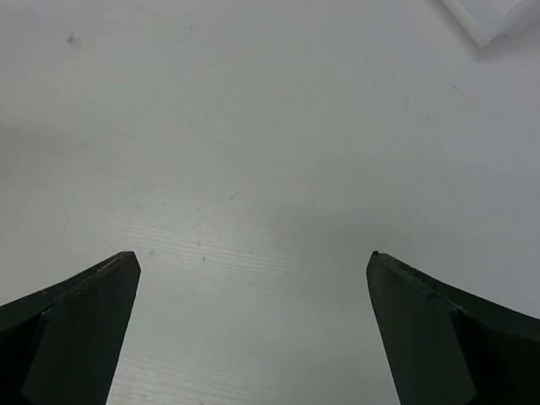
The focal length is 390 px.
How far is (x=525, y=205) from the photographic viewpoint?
1.271ft

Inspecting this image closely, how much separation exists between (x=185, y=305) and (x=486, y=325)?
318 mm

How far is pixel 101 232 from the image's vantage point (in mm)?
379

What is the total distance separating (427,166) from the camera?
1.306 feet

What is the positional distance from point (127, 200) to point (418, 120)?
31.3cm

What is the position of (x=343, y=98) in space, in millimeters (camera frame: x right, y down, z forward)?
(79, -112, 419)

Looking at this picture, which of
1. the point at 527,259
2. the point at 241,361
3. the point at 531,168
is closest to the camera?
the point at 241,361

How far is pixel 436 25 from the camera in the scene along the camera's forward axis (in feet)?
1.452

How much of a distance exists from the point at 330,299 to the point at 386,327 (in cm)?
23.9

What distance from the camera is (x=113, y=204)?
386mm

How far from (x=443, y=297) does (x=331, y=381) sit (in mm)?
284

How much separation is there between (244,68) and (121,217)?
0.684 ft

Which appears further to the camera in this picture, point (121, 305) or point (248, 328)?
point (248, 328)

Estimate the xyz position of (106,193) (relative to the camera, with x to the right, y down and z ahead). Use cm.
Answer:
(-17.0, -1.0, 39.0)

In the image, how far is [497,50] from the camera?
1.423 ft

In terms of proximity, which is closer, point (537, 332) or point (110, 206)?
point (537, 332)

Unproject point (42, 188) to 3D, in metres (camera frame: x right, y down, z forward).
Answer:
(-0.239, -0.015, 0.391)

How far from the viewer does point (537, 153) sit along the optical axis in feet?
1.319

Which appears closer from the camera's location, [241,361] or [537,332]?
[537,332]

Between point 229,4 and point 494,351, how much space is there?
0.468m

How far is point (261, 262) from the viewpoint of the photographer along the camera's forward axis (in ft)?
1.221

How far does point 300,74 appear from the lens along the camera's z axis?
426 millimetres

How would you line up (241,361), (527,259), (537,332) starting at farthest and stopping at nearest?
(527,259) → (241,361) → (537,332)
